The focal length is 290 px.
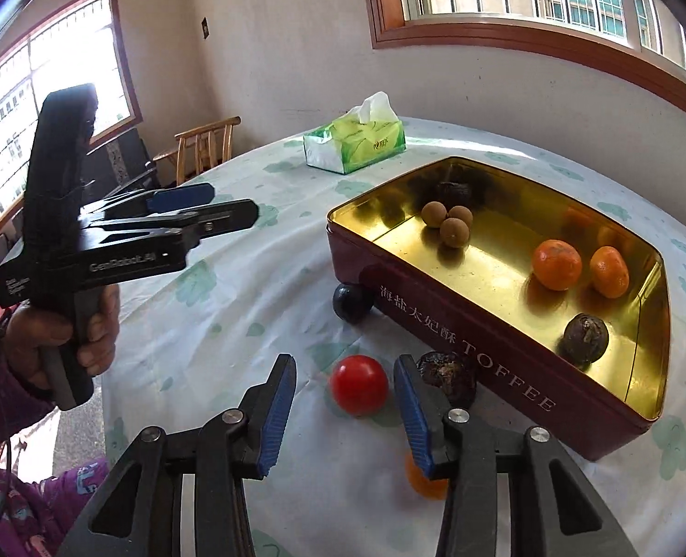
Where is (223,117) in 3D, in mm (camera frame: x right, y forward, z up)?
(-1055, 2066, 1436)

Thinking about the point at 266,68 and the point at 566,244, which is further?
the point at 266,68

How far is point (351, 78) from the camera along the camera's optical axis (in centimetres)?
85.0

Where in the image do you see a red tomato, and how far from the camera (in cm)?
(359, 384), 12.5 cm

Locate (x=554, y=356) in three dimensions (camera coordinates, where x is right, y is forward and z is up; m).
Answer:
(0.087, 0.090, -0.031)

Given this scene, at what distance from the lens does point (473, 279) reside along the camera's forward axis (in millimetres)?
199

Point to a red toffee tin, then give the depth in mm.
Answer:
(494, 345), 117 mm

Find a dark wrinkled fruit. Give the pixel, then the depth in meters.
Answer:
(448, 376), 0.120 meters

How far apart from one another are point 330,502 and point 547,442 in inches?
3.95

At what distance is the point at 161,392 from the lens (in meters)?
0.157

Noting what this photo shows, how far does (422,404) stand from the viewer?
0.080m

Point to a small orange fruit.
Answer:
(422, 481)

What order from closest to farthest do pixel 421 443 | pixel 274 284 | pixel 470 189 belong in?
pixel 421 443 < pixel 274 284 < pixel 470 189

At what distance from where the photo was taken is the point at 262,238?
0.907 ft

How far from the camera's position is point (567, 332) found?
139 millimetres

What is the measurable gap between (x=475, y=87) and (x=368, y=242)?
2.273 ft

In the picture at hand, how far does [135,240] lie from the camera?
10.3 cm

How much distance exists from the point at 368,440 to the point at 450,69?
0.829 m

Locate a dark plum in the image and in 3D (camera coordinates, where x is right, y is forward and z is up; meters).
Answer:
[353, 302], at (0.007, 0.175, -0.015)

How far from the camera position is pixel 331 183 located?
0.355 m

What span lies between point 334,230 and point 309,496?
15.7cm

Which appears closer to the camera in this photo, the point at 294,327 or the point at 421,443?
the point at 421,443
